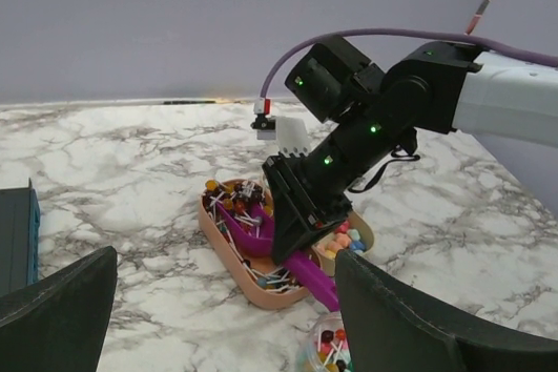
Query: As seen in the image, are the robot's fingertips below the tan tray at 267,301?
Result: No.
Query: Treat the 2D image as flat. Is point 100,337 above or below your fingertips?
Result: Point 100,337 appears below the fingertips in the 2D image.
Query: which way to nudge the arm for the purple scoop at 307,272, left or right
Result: It's right for the purple scoop at 307,272.
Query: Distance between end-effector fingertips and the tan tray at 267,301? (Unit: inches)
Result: Close to 14.0 inches.
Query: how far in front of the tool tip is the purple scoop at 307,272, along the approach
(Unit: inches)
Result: About 6.6 inches along the axis.
